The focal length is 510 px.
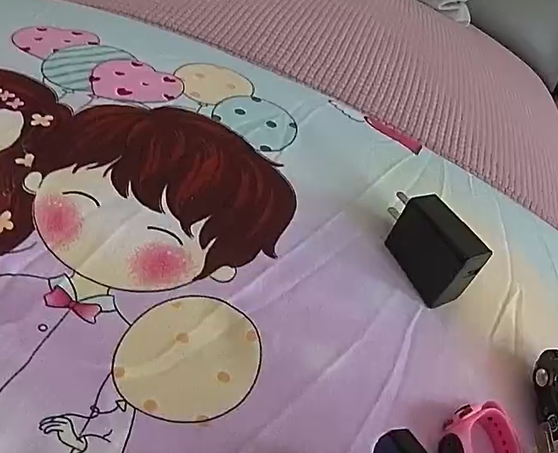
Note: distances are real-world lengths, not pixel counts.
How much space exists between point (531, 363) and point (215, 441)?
0.668 feet

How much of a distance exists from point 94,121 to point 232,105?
10.0 cm

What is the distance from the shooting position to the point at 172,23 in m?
0.450

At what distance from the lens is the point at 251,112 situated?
13.54 inches

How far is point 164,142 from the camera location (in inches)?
11.46

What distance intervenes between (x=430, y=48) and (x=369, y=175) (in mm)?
333

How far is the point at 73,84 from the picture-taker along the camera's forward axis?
303 mm

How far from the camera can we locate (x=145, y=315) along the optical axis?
218 millimetres

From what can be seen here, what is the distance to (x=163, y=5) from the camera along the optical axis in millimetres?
471

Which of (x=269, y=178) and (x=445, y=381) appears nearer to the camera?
(x=445, y=381)

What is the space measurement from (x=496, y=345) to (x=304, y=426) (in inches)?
5.54

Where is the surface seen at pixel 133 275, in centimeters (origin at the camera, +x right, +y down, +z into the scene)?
(-6.8, 2.2, 22.8)

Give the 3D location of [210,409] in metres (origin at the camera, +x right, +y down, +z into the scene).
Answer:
(-0.027, 0.076, 0.197)

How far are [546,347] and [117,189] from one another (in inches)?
10.97

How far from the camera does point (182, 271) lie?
0.774 ft

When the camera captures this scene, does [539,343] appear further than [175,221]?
Yes

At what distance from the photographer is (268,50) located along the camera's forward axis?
454 mm

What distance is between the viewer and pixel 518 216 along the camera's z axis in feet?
1.260

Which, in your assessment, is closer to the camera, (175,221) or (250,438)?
(250,438)

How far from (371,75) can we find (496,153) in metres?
0.144

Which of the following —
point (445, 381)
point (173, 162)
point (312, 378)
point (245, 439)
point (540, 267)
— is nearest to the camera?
point (245, 439)

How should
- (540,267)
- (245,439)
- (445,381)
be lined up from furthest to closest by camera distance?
1. (540,267)
2. (445,381)
3. (245,439)

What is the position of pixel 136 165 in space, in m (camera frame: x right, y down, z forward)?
(-0.077, -0.035, 0.270)
